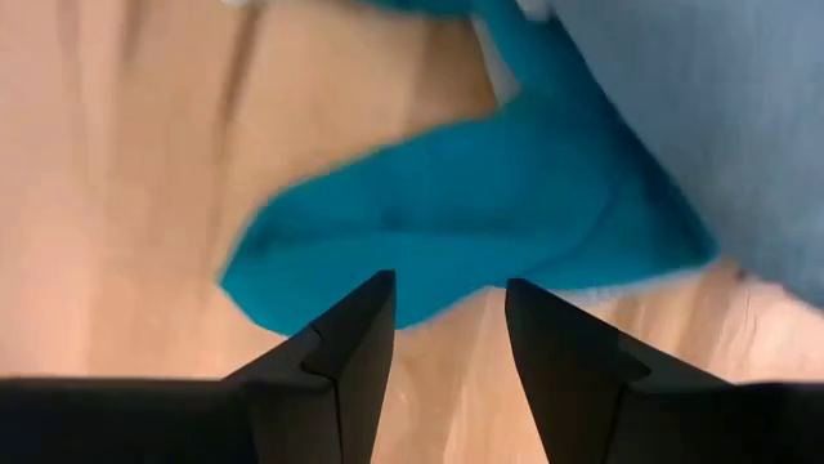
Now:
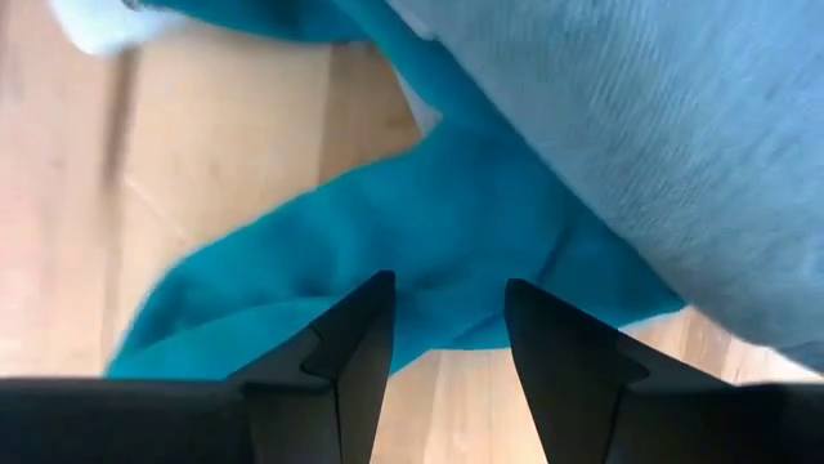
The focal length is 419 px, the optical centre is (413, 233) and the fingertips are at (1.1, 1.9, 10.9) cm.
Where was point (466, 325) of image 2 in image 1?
[519, 268]
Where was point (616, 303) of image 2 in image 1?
[648, 258]
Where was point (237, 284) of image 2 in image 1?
[329, 213]
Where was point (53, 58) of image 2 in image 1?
[194, 5]
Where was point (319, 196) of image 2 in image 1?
[405, 149]
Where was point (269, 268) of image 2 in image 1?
[357, 203]
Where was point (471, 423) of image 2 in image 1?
[506, 364]
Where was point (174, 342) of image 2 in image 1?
[270, 259]
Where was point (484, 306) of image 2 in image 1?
[536, 253]
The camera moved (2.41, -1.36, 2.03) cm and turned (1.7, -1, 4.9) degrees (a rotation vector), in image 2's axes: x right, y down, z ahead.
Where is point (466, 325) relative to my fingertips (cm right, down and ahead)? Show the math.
In image 1: (519, 268)
Lens distortion: small
Corrected for the turn = (519, 268) rotated by (-1.7, 1, -4.9) degrees = (530, 271)
Shift in x = 530 - 466 = 64 px
Pixels from centre = 530 - 413 = 117 px
Depth = (focal length * move right - pixels from centre * move ahead) / shift = (419 * 2.41 - 117 * 2.03) / 64 = (1009.79 - 237.51) / 64 = 772.28 / 64 = 12.1 cm
Right of the camera = (x - centre x) * depth / focal length = (466 - 413) * 12.1 / 419 = 1.5 cm
Down from the camera = (y - centre y) * depth / focal length = (325 - 233) * 12.1 / 419 = 2.7 cm
Offset = (right, down, depth) - fingertips = (1.5, 2.7, 12.1) - (1.1, 1.9, 10.9) = (0.4, 0.8, 1.2) cm
If I closed now, would that point be between the fingertips? maybe
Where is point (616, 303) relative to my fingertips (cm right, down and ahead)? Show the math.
In image 1: (648, 258)
Lens distortion: small
Corrected for the turn = (648, 258) rotated by (-1.7, 1, -4.9) degrees = (660, 250)
Shift in y = 250 - 303 = -53 px
Pixels from centre = 250 - 233 = 17 px
Depth = (focal length * move down - pixels from centre * move ahead) / shift = (419 * (-1.36) - 17 * 2.03) / (-53) = (-569.84 - 34.51) / (-53) = -604.35 / (-53) = 11.4 cm
Right of the camera = (x - centre x) * depth / focal length = (616 - 413) * 11.4 / 419 = 5.5 cm
Down from the camera = (y - centre y) * depth / focal length = (303 - 233) * 11.4 / 419 = 1.9 cm
Offset = (right, down, depth) - fingertips = (5.5, 1.9, 11.4) - (1.1, 1.9, 10.9) = (4.4, 0.0, 0.5) cm
If I closed now, would that point be between the fingertips? maybe
